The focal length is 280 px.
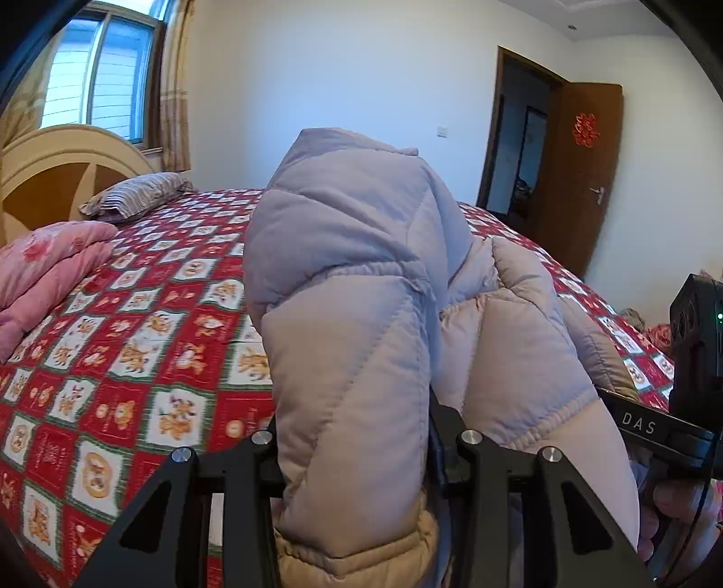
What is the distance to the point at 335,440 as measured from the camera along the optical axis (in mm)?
69

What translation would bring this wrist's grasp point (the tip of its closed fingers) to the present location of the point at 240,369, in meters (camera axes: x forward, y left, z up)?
(0.189, 0.155, -0.038)

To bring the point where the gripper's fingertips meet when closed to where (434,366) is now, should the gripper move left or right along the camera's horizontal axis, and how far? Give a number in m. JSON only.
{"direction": "right", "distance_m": 0.028}

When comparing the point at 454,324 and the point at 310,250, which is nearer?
the point at 310,250

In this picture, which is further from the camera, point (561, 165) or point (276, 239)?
point (561, 165)

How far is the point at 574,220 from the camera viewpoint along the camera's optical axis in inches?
74.34

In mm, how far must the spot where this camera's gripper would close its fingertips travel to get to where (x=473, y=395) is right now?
52

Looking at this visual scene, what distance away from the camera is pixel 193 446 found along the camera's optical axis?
21.6 centimetres

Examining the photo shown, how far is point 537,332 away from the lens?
10.9 cm

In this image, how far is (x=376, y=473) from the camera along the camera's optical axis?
0.217 ft

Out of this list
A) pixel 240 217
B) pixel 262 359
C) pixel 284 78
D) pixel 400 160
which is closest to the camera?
pixel 400 160

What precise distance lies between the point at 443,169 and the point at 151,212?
7.072 ft

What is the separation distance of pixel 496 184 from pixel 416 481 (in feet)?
14.98

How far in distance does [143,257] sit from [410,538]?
2.604 ft

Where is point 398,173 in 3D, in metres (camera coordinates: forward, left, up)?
(0.110, -0.015, 0.060)

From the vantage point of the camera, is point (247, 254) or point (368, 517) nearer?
point (368, 517)

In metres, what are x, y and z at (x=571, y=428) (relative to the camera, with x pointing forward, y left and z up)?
(0.085, -0.087, -0.049)

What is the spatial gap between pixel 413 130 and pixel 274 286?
2340mm

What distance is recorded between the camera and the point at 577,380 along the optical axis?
9.5 centimetres

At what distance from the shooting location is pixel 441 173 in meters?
2.11

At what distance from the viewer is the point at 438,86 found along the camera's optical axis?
165.1cm

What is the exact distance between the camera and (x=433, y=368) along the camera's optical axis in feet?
0.35

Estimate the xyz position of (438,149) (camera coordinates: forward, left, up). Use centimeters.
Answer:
(198.9, -61.8, 135.4)

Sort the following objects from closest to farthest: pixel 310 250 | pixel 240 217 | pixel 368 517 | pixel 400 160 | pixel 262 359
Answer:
pixel 368 517
pixel 310 250
pixel 400 160
pixel 262 359
pixel 240 217

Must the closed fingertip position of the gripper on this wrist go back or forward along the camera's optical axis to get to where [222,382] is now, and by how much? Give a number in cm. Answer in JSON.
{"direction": "forward", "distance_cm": 16.4}

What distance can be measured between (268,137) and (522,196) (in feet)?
12.58

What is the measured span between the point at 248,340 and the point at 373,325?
328mm
